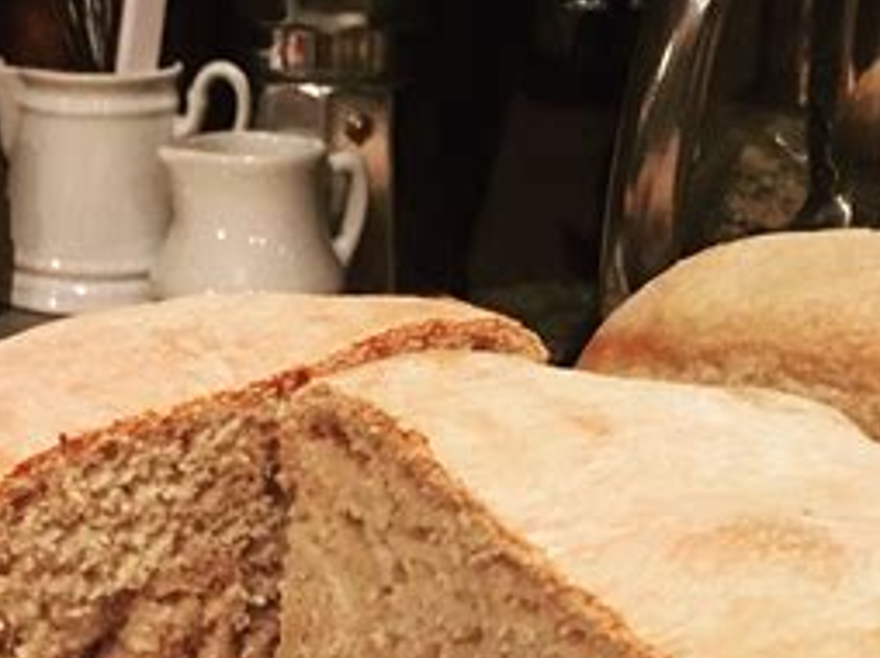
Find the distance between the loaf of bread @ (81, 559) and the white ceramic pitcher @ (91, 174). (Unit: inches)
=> 11.7 inches
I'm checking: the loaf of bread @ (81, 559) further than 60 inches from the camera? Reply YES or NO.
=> NO
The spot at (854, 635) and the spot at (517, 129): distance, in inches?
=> 15.9 inches
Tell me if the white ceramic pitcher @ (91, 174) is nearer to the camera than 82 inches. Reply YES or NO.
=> YES
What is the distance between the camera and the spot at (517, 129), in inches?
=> 36.1 inches
